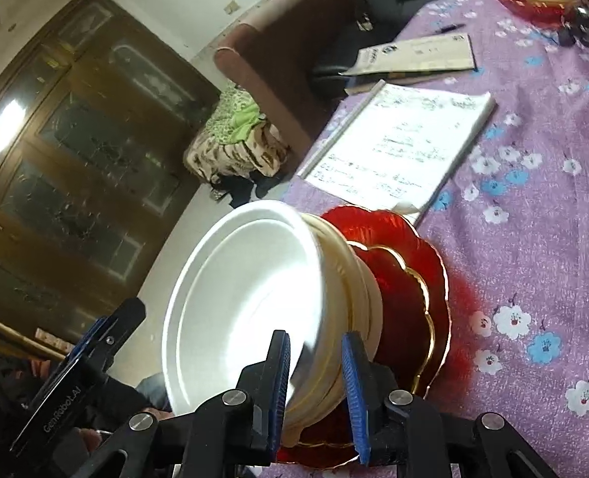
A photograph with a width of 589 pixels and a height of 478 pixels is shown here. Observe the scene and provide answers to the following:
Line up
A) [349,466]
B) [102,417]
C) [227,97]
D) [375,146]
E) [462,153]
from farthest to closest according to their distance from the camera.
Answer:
[227,97]
[102,417]
[375,146]
[462,153]
[349,466]

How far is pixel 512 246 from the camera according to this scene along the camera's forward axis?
18.5cm

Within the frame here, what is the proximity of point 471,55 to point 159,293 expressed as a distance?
259.4cm

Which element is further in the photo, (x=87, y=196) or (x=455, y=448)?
(x=87, y=196)

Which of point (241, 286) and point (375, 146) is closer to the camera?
point (241, 286)

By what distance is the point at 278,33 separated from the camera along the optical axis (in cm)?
115.7

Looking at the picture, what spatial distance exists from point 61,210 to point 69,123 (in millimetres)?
824

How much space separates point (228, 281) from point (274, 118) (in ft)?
4.526

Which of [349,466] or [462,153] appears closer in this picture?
[349,466]

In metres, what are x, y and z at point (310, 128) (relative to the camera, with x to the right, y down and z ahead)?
(0.073, -0.539, 1.424)

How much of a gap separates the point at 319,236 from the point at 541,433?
0.179 metres

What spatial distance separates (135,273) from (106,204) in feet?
2.480

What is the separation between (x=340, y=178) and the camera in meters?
0.341

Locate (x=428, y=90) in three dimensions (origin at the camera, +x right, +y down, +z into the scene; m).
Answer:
(0.163, -0.191, 0.328)

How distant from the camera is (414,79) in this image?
1.174 feet

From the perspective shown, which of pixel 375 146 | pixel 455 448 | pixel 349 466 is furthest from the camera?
pixel 375 146

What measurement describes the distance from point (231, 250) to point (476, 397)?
0.622ft

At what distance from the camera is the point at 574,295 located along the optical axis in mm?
137

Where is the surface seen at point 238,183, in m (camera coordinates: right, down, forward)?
(-0.414, -0.412, 2.243)

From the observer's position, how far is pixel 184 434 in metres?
0.065

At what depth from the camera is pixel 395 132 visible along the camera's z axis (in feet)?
1.073

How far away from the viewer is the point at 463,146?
254 millimetres

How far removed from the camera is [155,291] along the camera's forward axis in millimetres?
2479
